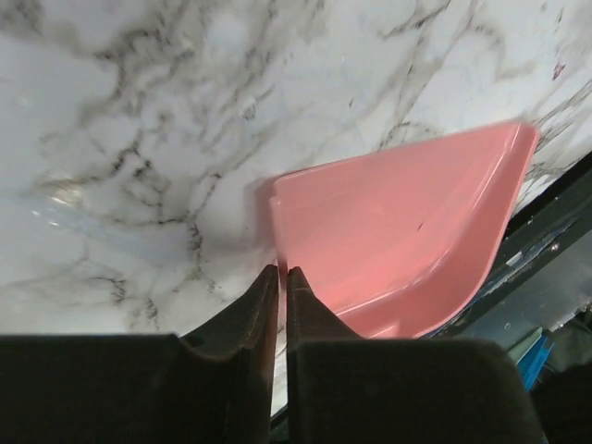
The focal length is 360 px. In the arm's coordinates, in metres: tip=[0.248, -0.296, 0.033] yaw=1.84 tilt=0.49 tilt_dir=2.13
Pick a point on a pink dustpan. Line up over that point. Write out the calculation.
Pink dustpan: at (391, 231)
Going straight down, the gripper lands at: (267, 247)
Gap right in the picture ≈ 0.070 m
Gap up in the picture ≈ -0.018 m (as if seen from straight overhead; perspective puts the point's pixel above the landing spot)
Picture right, in the arm's axes = (cos(yaw), sin(yaw)) = (cos(1.84), sin(1.84)) = (-0.266, 0.964)
Picture up, in the arm's axes = (-sin(yaw), cos(yaw)) = (-0.964, -0.266)
Move = gap right × picture right + gap up × picture up = 0.070 × (-0.266, 0.964) + (-0.018) × (-0.964, -0.266) = (-0.001, 0.072) m
Goal = tip + move = (0.248, -0.296) + (-0.001, 0.072) = (0.247, -0.224) m
Distance to move = √((-0.001)² + 0.072²) = 0.072 m
Lined up before the move (within 0.02 m)? 0.072 ≥ 0.02, so no
